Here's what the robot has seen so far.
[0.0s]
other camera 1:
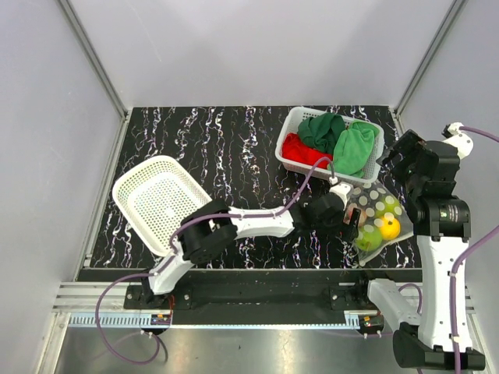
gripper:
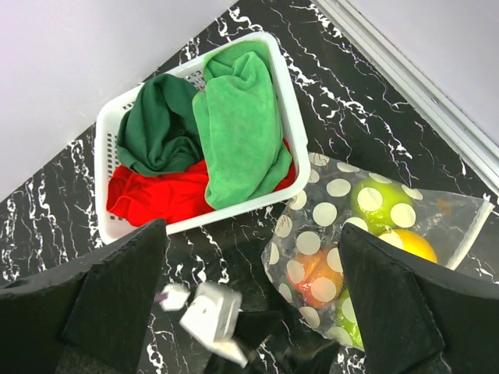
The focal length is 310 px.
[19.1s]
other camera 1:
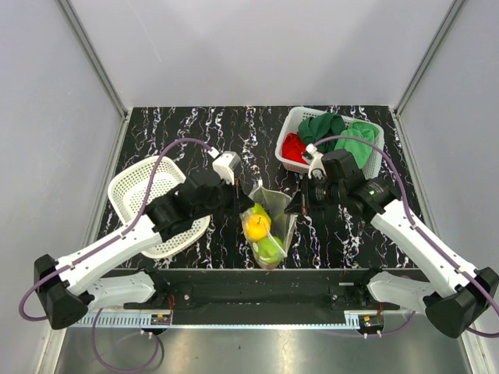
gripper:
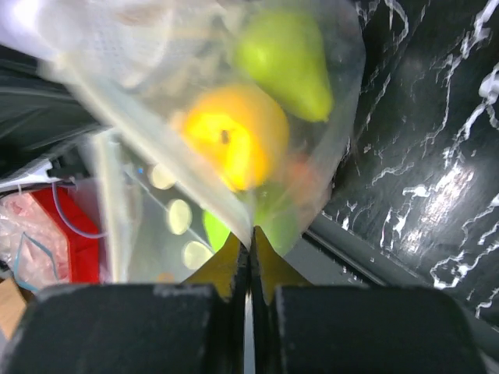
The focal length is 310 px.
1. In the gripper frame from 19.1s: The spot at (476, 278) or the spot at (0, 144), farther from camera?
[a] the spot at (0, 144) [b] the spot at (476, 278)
b
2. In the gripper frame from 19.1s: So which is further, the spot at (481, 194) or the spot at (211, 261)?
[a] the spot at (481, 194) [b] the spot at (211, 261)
a
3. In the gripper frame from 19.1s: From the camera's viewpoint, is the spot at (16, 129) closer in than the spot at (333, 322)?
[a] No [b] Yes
a
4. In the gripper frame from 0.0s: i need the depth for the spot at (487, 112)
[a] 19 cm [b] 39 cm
b
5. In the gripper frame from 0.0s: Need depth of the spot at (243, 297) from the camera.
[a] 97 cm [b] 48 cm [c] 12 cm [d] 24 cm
b
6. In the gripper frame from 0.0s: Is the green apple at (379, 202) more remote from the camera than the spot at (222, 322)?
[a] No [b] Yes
b
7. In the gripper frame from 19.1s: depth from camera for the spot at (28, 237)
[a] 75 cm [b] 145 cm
a
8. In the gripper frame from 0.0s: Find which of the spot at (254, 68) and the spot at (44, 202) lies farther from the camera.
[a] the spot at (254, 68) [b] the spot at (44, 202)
b
